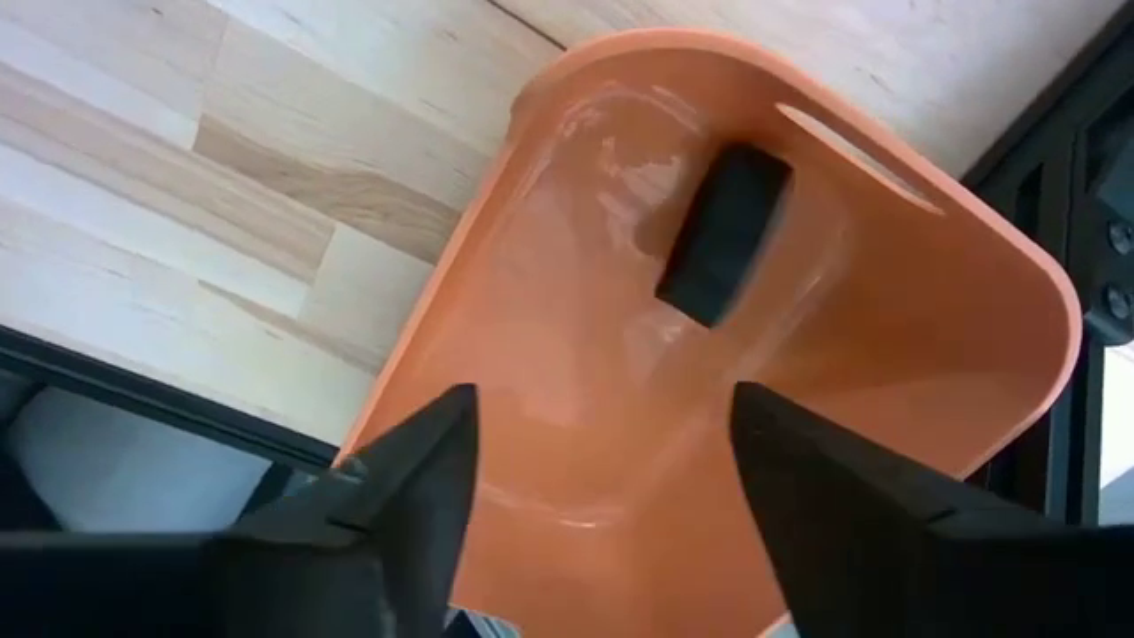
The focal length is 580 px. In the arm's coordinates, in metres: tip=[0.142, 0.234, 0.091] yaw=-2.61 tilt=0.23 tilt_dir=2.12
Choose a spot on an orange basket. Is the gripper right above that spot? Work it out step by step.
Orange basket: at (886, 408)
Spot straight below the gripper: (592, 204)
Gap right in the picture ≈ 0.089 m
Gap up in the picture ≈ -0.044 m
Picture right, in the arm's axes = (cos(yaw), sin(yaw)) = (cos(-2.61), sin(-2.61)) = (-0.862, -0.507)
Picture up, in the arm's axes = (-sin(yaw), cos(yaw)) = (0.507, -0.862)
Move = gap right * picture right + gap up * picture up = 0.089 * (-0.862, -0.507) + (-0.044) * (0.507, -0.862) = (-0.099, -0.007) m
New position = tip + move = (0.142, 0.234) + (-0.099, -0.007) = (0.043, 0.227) m
Length of the move = sqrt((-0.099)^2 + (-0.007)^2) = 0.099 m
Lined up (within 0.02 m)? 0.099 >= 0.02, so no
